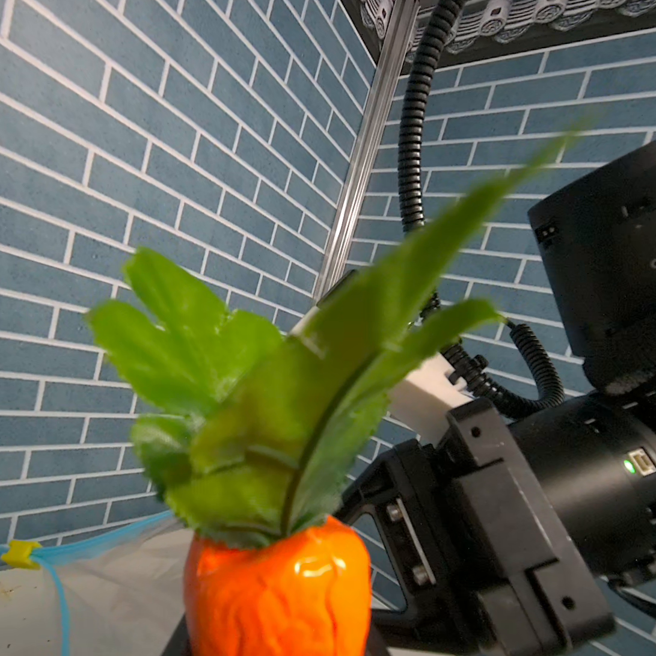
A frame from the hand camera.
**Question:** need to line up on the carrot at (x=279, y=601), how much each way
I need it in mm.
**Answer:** right by 2 and up by 31

